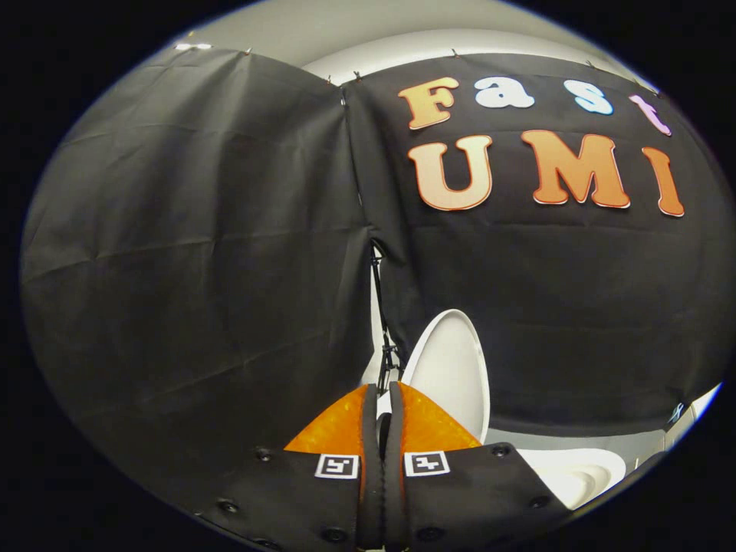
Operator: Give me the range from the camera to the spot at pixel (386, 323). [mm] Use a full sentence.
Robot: The z-distance from the camera to the spot at pixel (386, 323) is 1365 mm.
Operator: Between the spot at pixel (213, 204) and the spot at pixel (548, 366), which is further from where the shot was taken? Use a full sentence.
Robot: Of the spot at pixel (548, 366) and the spot at pixel (213, 204), the more distant from the viewpoint is the spot at pixel (548, 366).
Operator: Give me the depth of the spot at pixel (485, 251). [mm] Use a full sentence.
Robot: The photo places the spot at pixel (485, 251) at a depth of 894 mm.
